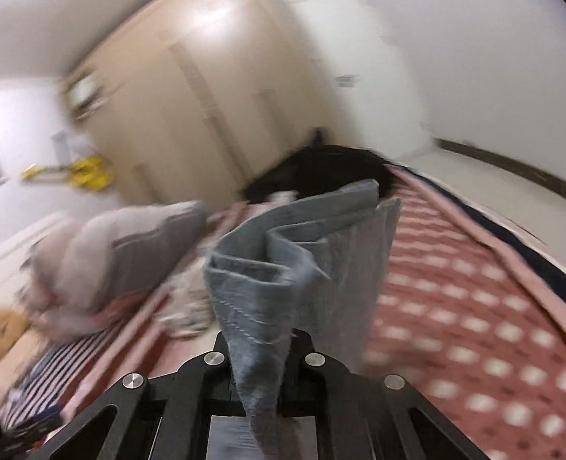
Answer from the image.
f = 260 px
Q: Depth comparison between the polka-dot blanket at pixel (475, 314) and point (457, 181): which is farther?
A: Point (457, 181)
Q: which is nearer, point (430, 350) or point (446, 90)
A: Point (430, 350)
